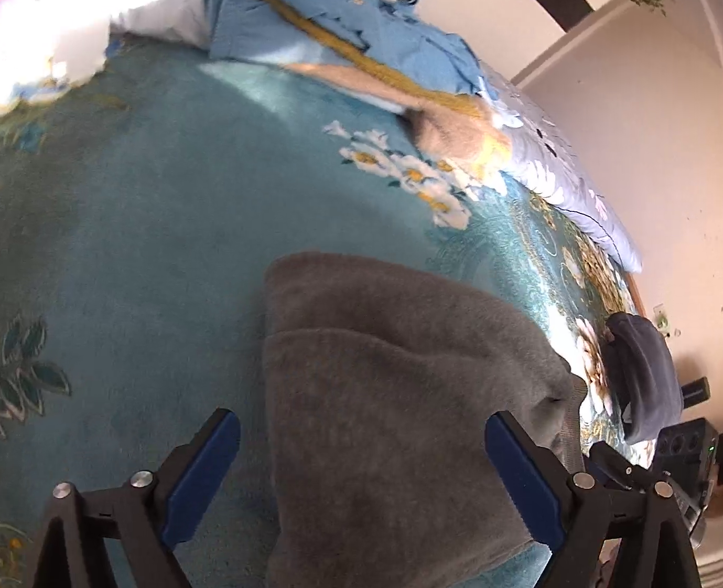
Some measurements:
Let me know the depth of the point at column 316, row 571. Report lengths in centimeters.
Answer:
The depth is 8.4 cm.
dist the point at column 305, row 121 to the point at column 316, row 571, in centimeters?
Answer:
Roughly 35.5 cm in a straight line.
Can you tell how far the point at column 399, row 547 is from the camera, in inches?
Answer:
3.8 in.
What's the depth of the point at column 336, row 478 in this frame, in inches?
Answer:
Estimated at 4.3 in.
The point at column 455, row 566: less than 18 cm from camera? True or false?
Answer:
true
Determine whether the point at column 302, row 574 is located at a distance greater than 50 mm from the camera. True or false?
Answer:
true
